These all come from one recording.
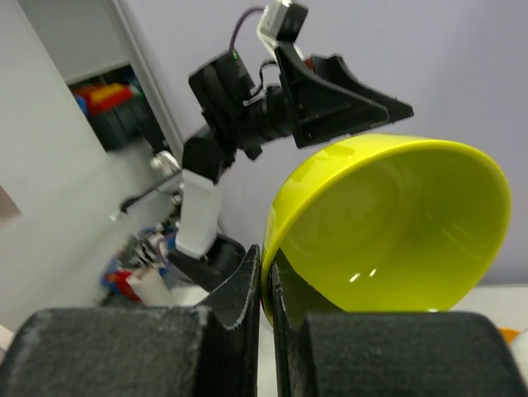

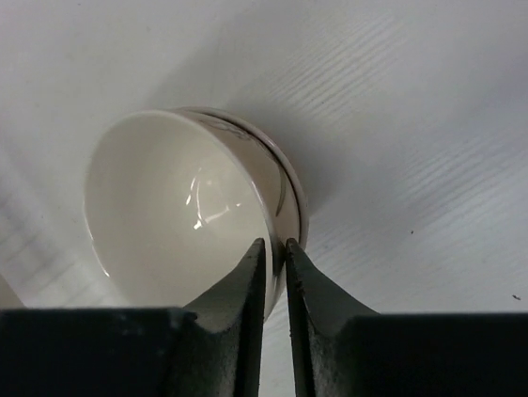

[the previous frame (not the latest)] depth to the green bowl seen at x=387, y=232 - 0.19 m.
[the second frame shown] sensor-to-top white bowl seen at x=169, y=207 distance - 0.22 m.
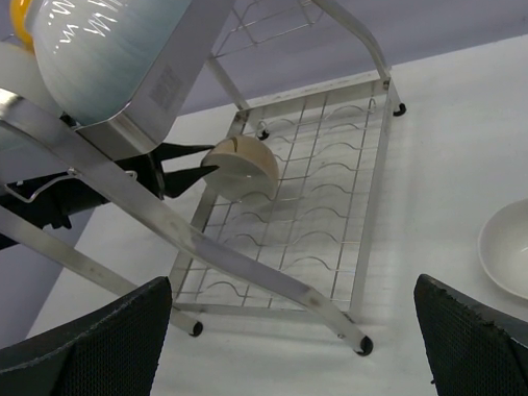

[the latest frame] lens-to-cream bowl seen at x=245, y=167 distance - 0.57 m.
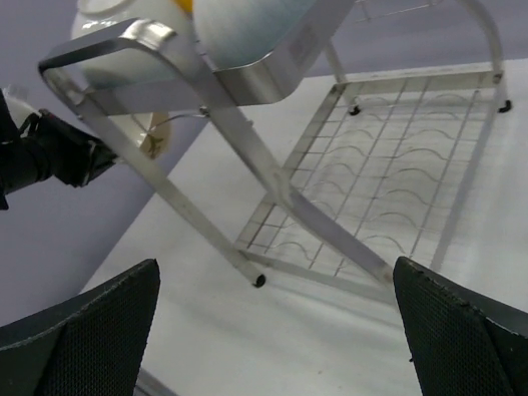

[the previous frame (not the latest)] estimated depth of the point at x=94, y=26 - 0.22 m.
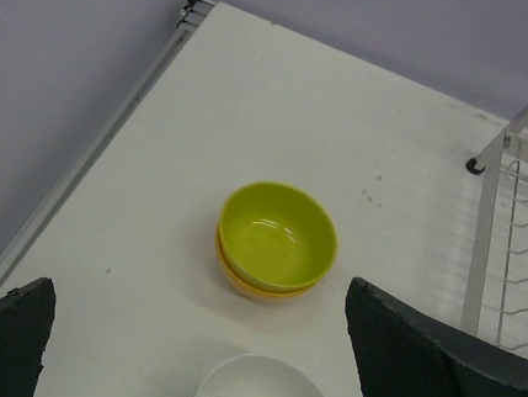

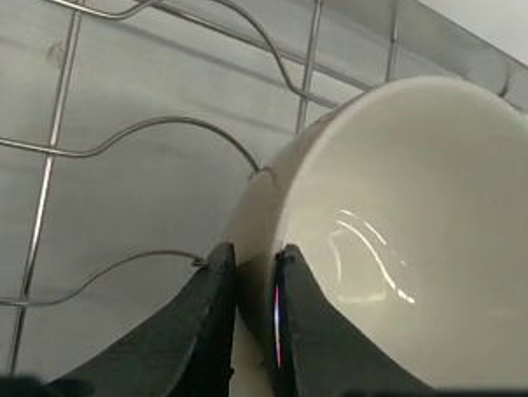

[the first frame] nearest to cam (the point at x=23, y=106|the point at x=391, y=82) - The point at x=391, y=82.
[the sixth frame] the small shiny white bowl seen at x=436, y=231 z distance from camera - 0.20 m.
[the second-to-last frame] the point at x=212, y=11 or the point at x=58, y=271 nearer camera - The point at x=58, y=271.
